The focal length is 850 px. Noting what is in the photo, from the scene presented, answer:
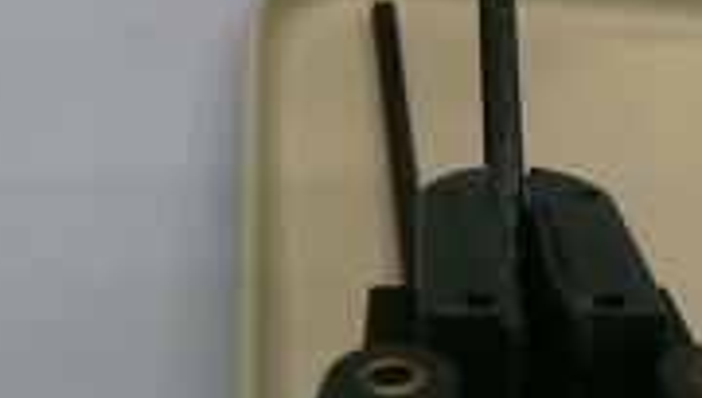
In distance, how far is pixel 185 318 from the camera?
6.43 inches

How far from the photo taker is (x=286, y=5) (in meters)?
0.218

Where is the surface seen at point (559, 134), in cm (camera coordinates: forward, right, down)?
(20.6, 5.2, -1.6)

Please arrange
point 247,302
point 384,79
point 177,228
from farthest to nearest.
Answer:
point 384,79 > point 177,228 > point 247,302

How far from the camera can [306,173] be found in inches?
7.41

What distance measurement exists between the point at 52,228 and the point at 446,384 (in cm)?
12.5

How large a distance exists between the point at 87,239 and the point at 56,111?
0.125ft

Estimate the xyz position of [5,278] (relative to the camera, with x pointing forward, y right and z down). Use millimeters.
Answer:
(165, -65, 15)

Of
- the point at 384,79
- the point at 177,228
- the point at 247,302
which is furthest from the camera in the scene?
the point at 384,79

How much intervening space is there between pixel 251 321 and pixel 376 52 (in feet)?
0.306

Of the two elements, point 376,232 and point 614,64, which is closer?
point 376,232

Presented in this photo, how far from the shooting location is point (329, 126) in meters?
0.199

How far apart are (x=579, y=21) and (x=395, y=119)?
74mm

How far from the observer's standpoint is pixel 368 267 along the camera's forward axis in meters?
0.174

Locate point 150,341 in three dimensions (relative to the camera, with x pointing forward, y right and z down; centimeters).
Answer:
(15.9, -3.6, 2.6)

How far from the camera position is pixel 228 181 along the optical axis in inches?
7.36

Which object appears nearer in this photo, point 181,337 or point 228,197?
point 181,337

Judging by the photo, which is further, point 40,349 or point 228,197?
point 228,197

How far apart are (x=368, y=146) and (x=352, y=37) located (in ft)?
0.128

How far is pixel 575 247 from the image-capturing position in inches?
3.38

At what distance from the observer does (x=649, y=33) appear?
0.237 m

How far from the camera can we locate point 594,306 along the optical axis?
0.076 meters
